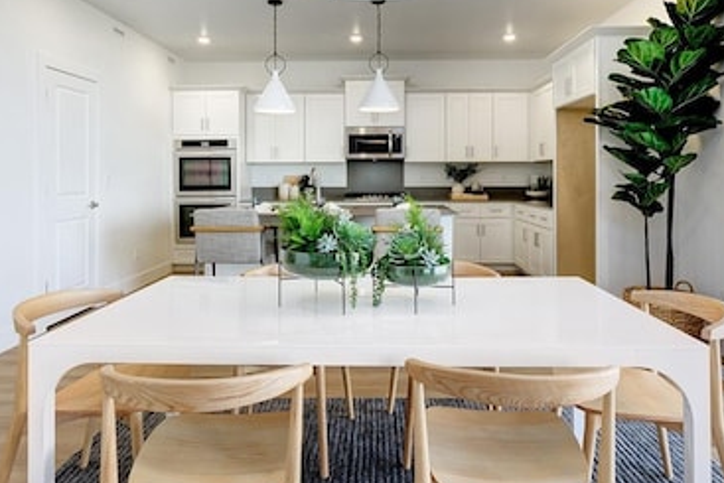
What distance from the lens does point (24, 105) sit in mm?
4030

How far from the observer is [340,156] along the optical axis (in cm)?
680

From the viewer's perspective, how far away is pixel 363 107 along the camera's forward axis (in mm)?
4494

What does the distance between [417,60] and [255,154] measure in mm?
2356

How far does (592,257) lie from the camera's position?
16.6 feet

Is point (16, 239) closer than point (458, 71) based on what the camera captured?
Yes

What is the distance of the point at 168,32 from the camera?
18.5 feet

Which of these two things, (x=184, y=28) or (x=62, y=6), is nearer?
(x=62, y=6)

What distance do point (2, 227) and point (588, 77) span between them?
4.33 m

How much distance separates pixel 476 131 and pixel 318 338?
5.53 metres

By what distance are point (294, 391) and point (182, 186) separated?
5.76 metres

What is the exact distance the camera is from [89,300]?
2.19m

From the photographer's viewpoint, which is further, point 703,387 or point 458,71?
point 458,71

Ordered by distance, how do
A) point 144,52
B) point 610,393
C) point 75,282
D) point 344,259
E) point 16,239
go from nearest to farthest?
point 610,393 → point 344,259 → point 16,239 → point 75,282 → point 144,52

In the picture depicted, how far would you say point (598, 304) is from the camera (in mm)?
1956

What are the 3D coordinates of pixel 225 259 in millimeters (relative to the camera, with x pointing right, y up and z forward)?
(-1131, -124, 4705)

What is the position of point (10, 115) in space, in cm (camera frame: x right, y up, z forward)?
(-248, 91, 389)

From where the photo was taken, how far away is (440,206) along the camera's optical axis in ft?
20.6

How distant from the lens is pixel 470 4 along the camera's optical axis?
4587 mm

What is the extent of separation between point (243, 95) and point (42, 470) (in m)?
5.66

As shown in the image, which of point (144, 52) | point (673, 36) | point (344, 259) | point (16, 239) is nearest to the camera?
point (344, 259)

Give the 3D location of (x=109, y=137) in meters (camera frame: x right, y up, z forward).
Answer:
(-2.38, 1.00, 5.20)

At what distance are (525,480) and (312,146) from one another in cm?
567
